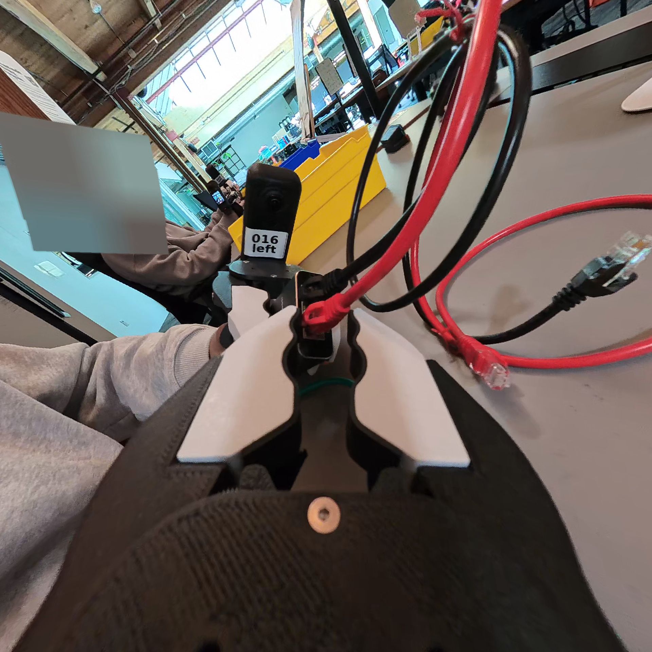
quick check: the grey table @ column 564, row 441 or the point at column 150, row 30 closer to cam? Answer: The grey table @ column 564, row 441.
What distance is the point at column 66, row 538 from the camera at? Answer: Roughly 0.238 m.
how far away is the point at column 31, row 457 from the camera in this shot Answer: Roughly 0.247 m.
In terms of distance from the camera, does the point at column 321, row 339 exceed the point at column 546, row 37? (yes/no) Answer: No.
